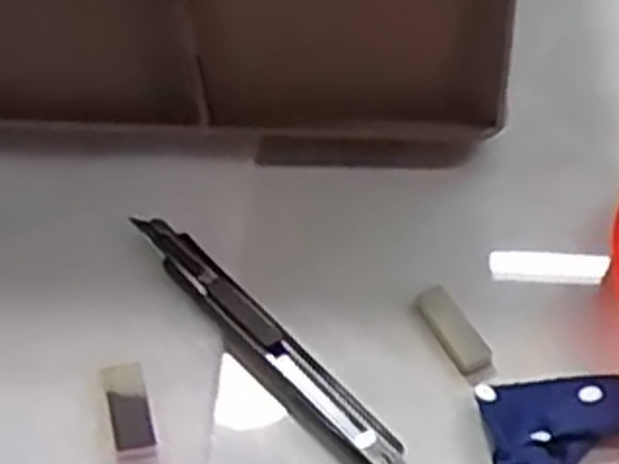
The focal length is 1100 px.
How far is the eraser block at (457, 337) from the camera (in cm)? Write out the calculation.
Edge pixels: (423, 290), (483, 374)
Physical size ≈ 3.8 cm
Apparent size = √((483 - 423)² + (374 - 290)²) = 103 px
Depth = focal length · physical size / apparent size = 1100 · 3.8 / 103 = 40.6 cm
